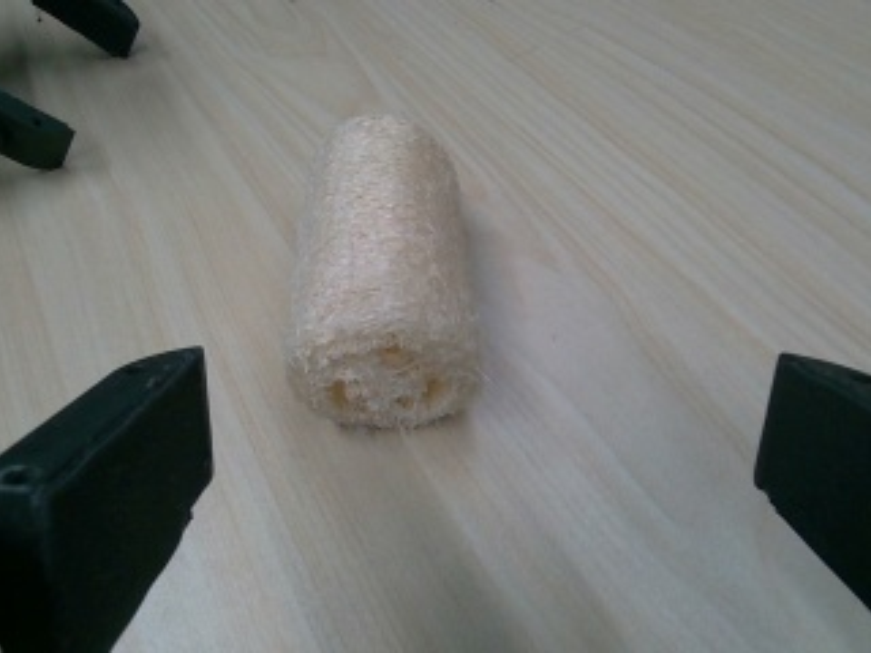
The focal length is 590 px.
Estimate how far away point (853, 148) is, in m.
0.221
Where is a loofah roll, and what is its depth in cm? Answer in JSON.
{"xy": [382, 333], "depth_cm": 12.8}
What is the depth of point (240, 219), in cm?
21.8
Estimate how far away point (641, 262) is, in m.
0.195
